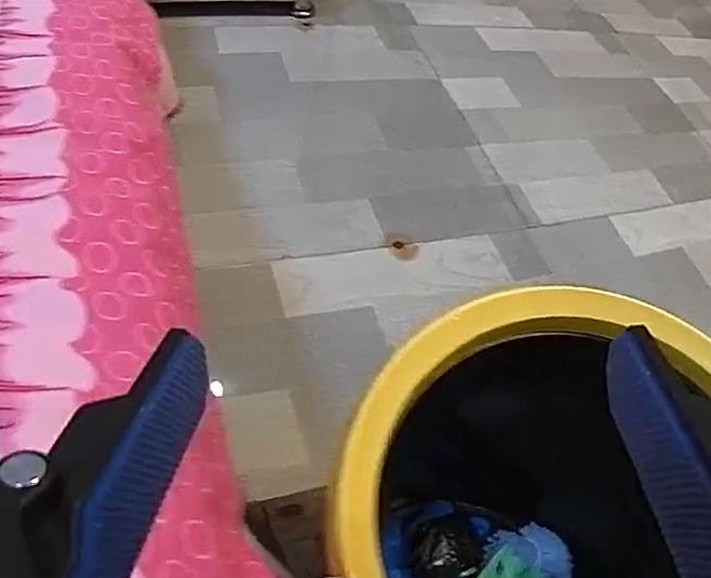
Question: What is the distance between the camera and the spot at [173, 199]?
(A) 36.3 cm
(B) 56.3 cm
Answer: A

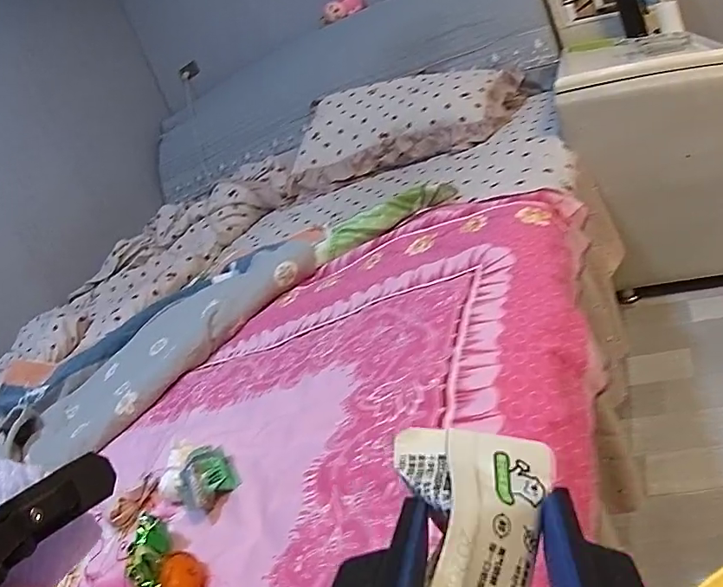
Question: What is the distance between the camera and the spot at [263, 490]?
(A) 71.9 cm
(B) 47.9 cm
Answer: B

